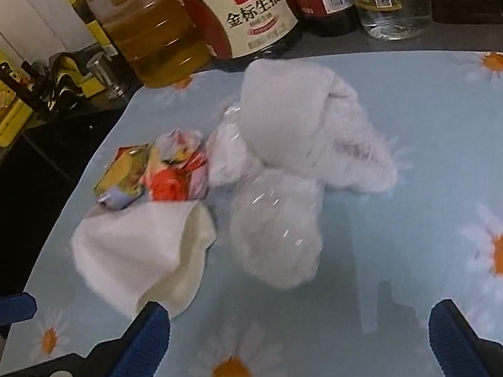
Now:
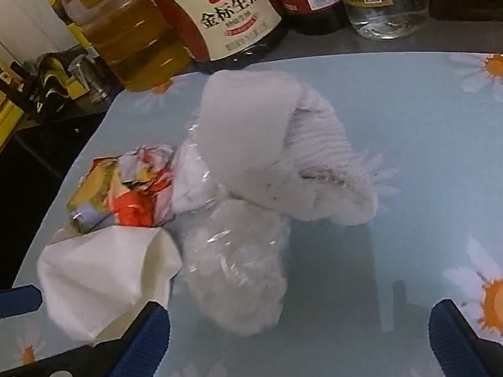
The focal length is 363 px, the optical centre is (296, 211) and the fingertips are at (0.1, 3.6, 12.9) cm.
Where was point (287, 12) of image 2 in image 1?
[304, 15]
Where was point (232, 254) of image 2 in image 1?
[275, 214]
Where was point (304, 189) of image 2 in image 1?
[337, 159]
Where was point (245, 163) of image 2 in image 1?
[285, 137]
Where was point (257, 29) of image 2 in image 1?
[277, 30]
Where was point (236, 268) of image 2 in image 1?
[277, 228]
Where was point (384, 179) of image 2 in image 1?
[401, 156]
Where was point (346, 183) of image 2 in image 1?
[370, 156]
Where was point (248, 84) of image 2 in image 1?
[286, 71]
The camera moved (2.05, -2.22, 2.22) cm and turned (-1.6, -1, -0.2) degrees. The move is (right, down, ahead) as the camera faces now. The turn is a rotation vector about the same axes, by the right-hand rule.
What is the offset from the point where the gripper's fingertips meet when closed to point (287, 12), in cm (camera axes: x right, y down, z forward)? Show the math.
In image 1: (304, 15)
Lens distortion: too large to triangulate
Depth ≈ 27.3 cm
Right of the camera ≈ -0.7 cm
Down from the camera ≈ -16.9 cm
Offset = (right, down, depth) − fingertips = (-0.7, -16.9, 27.3) − (0.1, 3.6, 12.9) = (-0.8, -20.5, 14.4) cm
Between the fingers? no
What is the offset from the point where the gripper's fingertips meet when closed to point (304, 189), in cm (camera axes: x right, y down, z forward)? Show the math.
In image 1: (337, 159)
Lens distortion: small
Corrected for the turn = (337, 159) rotated by (1.6, 1, 0.2) degrees = (344, 149)
Disparity in x = 344 − 304 = 40 px
Pixels from centre = 344 − 296 = 48 px
Depth = (focal length × move right − pixels from centre × move ahead) / disparity = (363 × 2.05 − 48 × 2.22) / 40 = (744.15 − 106.56) / 40 = 637.59 / 40 = 15.9 cm
Right of the camera = (x − centre x) × depth / focal length = (304 − 296) × 15.9 / 363 = 0.4 cm
Down from the camera = (y − centre y) × depth / focal length = (189 − 211) × 15.9 / 363 = -1.0 cm
Offset = (right, down, depth) − fingertips = (0.4, -1.0, 15.9) − (0.1, 3.6, 12.9) = (0.3, -4.6, 3.0) cm
Between the fingers? no
